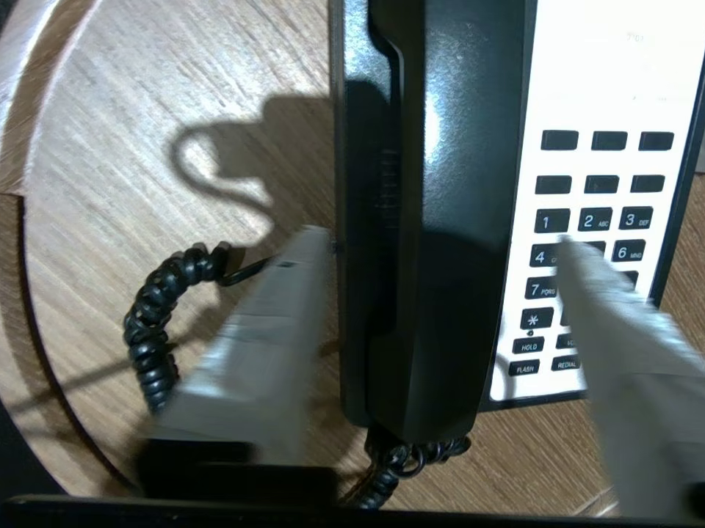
**Question:** Give an estimate of the distance between the grey number keys @ (591,221) and point (137,182).
**Answer:** 7 inches

**Question:** Tell me: point (437,102) or point (506,373), which is nearer the camera?
**Answer:** point (437,102)

**Question:** Determine the distance from point (116,191) to point (687,186).
**Answer:** 9 inches

